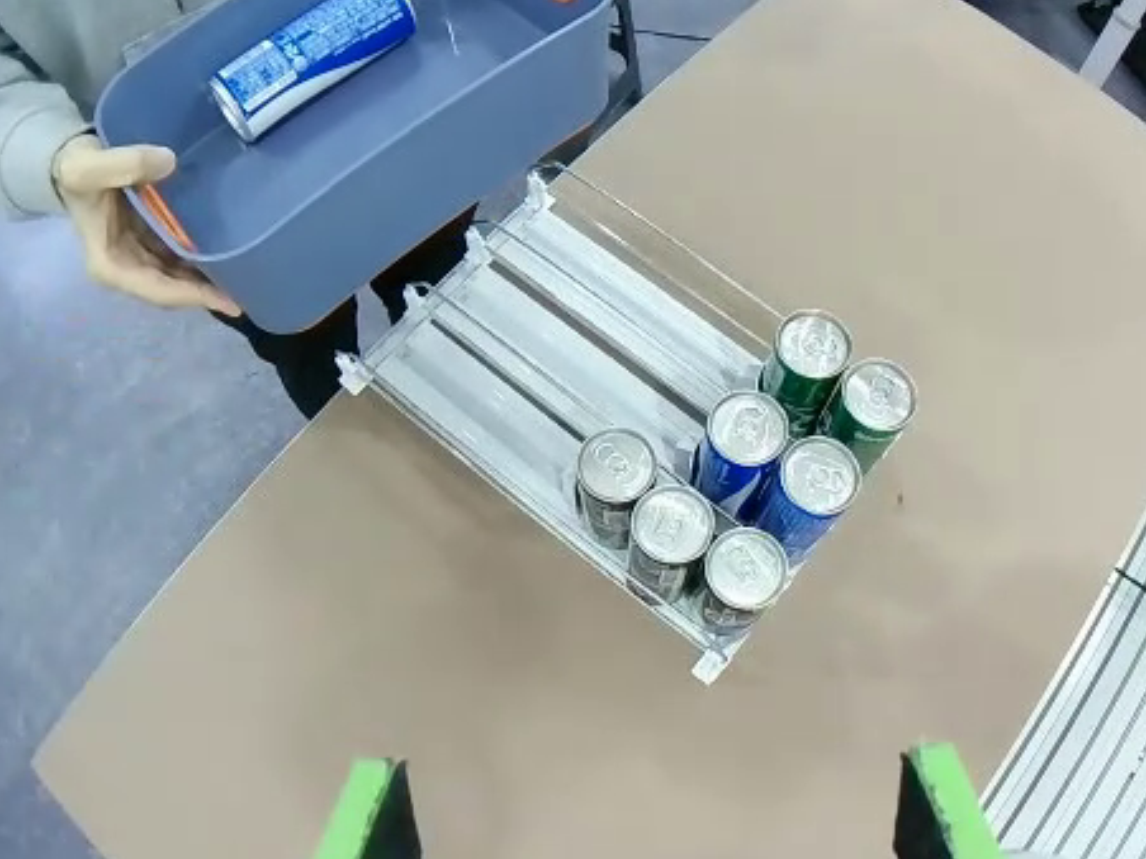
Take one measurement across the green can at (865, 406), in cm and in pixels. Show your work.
Physical span ≈ 4.9 cm
Edges: (839, 385), (899, 432)
Span in pixels = √((899 − 839)² + (432 − 385)²) = 76 px
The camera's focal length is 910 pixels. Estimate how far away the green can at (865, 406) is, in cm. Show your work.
Depth = focal length × physical span / span in pixels = 910 × 4.9 / 76 = 58.7 cm
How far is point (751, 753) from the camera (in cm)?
64.2
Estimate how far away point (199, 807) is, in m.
0.601
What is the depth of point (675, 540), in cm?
55.9
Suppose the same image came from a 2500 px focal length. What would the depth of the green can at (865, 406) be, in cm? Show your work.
Depth = focal length × physical span / span in pixels = 2500 × 4.9 / 76 = 161.2 cm
